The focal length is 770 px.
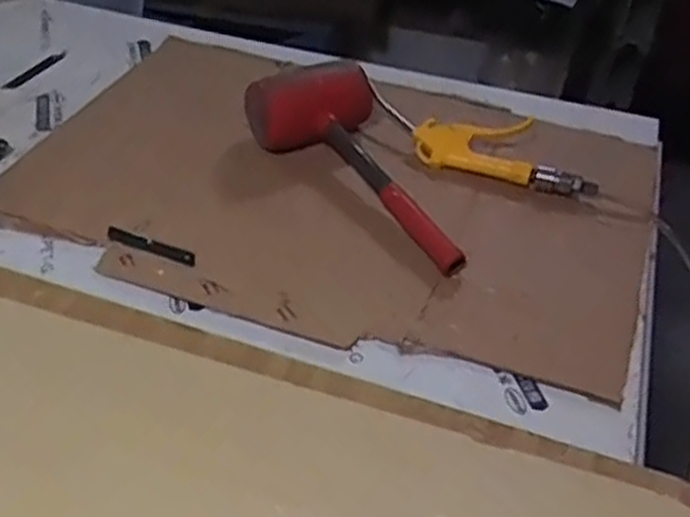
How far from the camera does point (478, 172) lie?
0.845 meters

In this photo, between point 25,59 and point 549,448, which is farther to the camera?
point 25,59

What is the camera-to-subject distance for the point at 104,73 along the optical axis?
38.70 inches

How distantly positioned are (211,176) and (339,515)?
0.442 meters

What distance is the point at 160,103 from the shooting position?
941mm

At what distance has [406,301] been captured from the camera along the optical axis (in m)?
0.694

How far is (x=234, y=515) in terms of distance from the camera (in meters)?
0.504

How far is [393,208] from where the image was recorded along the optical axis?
0.776 metres

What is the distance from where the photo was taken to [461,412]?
0.603m

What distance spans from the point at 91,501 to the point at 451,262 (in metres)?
0.376

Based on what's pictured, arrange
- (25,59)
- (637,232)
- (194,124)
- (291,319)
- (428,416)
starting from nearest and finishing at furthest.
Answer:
(428,416) < (291,319) < (637,232) < (194,124) < (25,59)

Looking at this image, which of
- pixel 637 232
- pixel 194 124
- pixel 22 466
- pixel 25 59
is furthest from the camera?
pixel 25 59

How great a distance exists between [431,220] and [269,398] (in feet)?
0.835

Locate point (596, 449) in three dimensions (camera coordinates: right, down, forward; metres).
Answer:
(0.192, 0.146, 0.594)

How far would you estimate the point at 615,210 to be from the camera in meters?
0.822

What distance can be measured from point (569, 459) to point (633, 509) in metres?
0.054

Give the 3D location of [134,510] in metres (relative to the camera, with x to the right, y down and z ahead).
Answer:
(-0.139, 0.166, 0.505)

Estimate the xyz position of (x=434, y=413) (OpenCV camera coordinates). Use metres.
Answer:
(0.070, 0.121, 0.606)

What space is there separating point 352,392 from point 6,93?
2.051 ft

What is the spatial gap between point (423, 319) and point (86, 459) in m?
0.305

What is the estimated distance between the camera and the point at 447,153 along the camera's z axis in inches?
33.34

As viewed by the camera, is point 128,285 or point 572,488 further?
point 128,285

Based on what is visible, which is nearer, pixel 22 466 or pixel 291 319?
pixel 22 466
